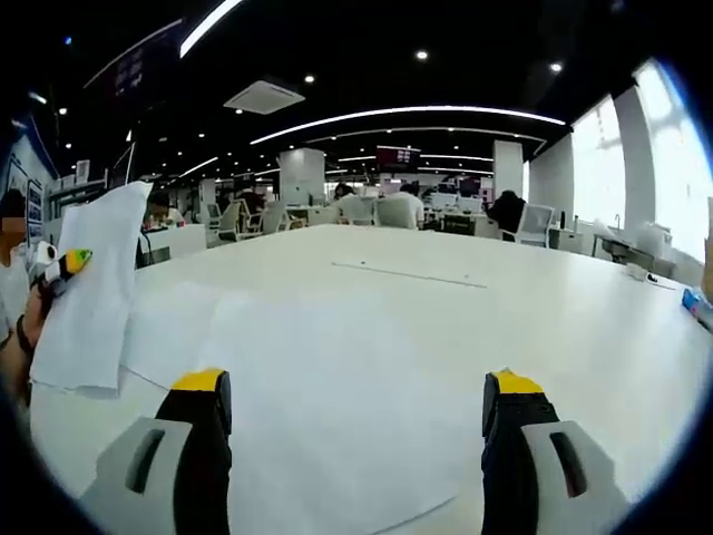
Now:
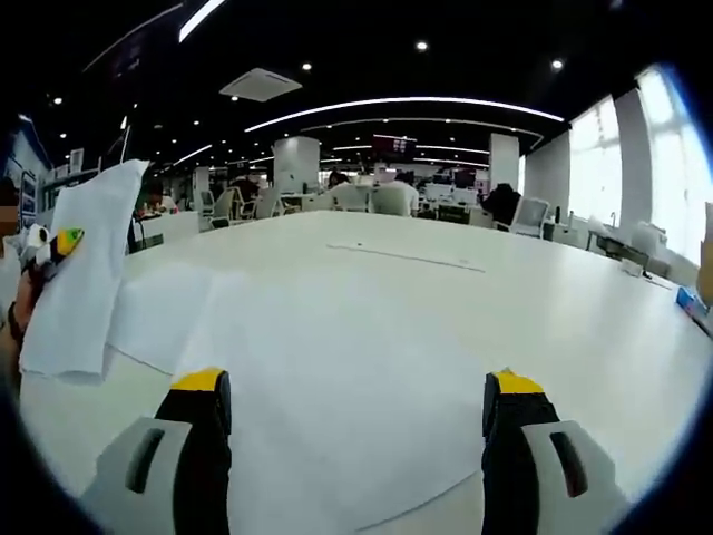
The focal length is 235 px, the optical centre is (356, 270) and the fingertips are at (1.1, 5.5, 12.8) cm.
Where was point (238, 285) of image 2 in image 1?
[244, 304]
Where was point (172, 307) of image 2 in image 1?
[180, 328]
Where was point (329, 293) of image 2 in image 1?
[333, 315]
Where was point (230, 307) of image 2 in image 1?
[237, 329]
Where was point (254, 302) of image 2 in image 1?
[261, 324]
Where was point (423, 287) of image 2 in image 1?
[427, 307]
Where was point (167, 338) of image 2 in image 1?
[177, 357]
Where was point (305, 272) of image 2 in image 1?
[311, 293]
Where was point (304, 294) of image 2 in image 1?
[309, 317]
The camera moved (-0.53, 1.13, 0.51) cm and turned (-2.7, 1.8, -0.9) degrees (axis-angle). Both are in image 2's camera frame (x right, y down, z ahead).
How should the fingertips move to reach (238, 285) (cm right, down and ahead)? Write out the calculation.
Match in image 1: (244, 304)
Lens distortion: small
Corrected for the turn = (244, 304) rotated by (2.7, -1.8, 0.9) degrees = (235, 291)
Parallax in y = 291 - 285 = 6 px, too small to triangulate
Depth ~ 26.1 cm
Right of the camera ~ -14.4 cm
Down from the camera ~ 1.9 cm
Offset = (right, down, depth) - fingertips = (-14.4, 1.9, 26.1) - (1.1, 5.5, 12.8) = (-15.5, -3.6, 13.3) cm
Would closing now pinch that exact spot? no
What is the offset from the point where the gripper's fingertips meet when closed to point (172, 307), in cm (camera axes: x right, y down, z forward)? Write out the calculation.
Match in image 1: (180, 328)
Lens distortion: too large to triangulate
Depth ~ 19.7 cm
Right of the camera ~ -20.3 cm
Down from the camera ~ 4.0 cm
Offset = (right, down, depth) - fingertips = (-20.3, 4.0, 19.7) - (1.1, 5.5, 12.8) = (-21.4, -1.5, 6.9) cm
Would closing now pinch that exact spot? no
